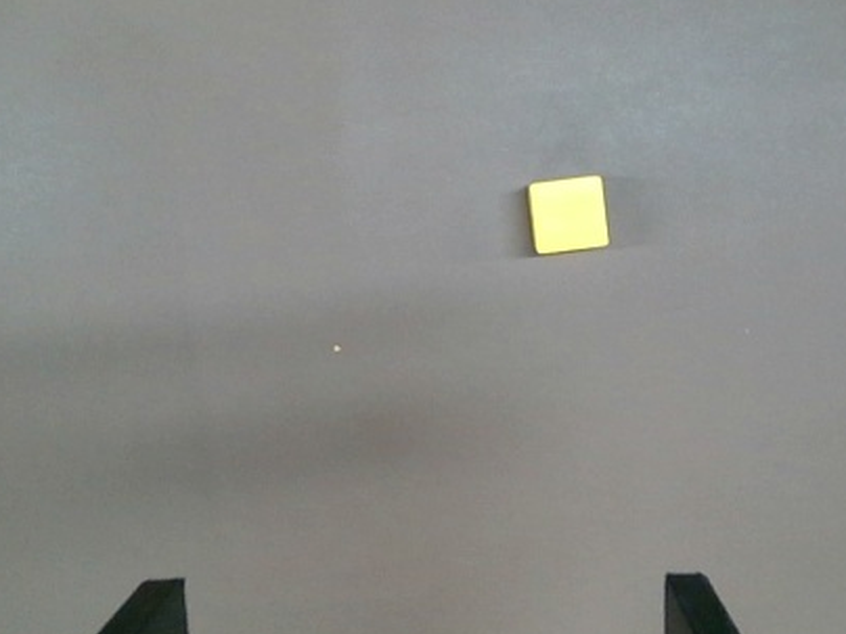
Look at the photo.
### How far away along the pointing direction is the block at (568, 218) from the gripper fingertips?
416 mm from the fingertips.

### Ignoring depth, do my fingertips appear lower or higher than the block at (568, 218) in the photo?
The fingertips are lower in the photo.

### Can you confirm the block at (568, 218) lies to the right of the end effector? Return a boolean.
true

